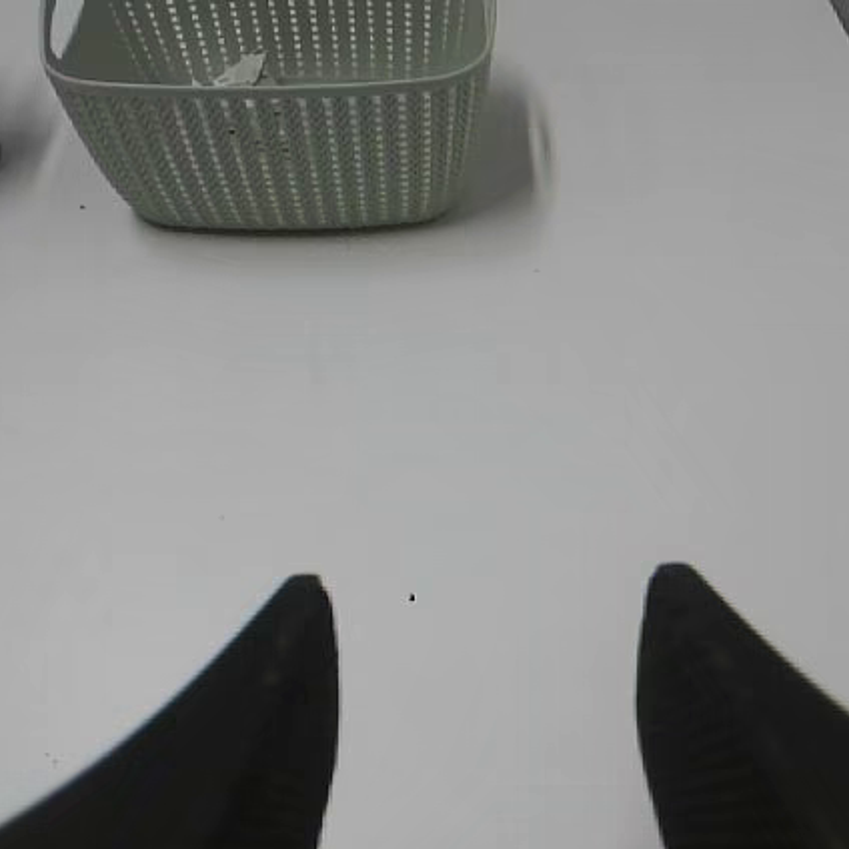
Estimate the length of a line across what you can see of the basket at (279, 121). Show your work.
Physical size ≈ 18.1 cm
Edges: (69, 115), (477, 115)
Apparent size = 477 - 69 = 408 px
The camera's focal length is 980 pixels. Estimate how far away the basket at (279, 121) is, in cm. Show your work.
Depth = focal length * physical size / apparent size = 980 * 18.1 / 408 = 43.5 cm
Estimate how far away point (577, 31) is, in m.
0.61
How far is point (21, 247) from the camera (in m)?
0.49
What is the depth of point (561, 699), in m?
0.34
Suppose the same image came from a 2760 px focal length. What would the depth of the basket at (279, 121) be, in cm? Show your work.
Depth = focal length * physical size / apparent size = 2760 * 18.1 / 408 = 122.4 cm
